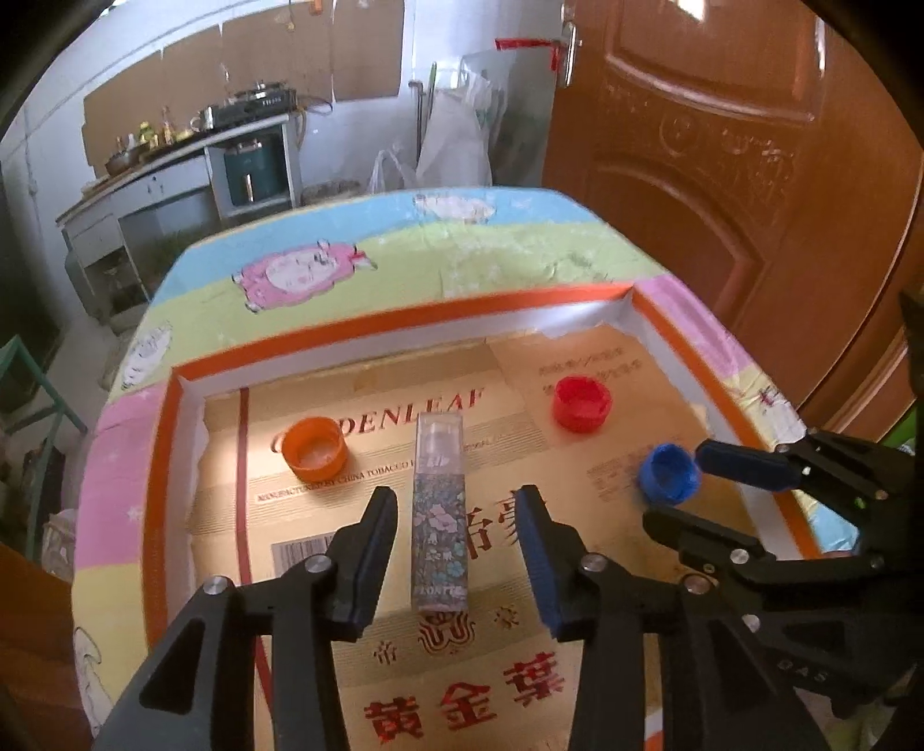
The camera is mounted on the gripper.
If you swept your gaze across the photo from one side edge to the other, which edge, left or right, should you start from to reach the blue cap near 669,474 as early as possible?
right
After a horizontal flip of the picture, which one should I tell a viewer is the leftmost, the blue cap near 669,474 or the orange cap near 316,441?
the blue cap
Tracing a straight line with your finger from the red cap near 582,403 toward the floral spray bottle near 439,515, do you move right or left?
left
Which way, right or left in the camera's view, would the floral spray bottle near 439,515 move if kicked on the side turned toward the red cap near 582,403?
left
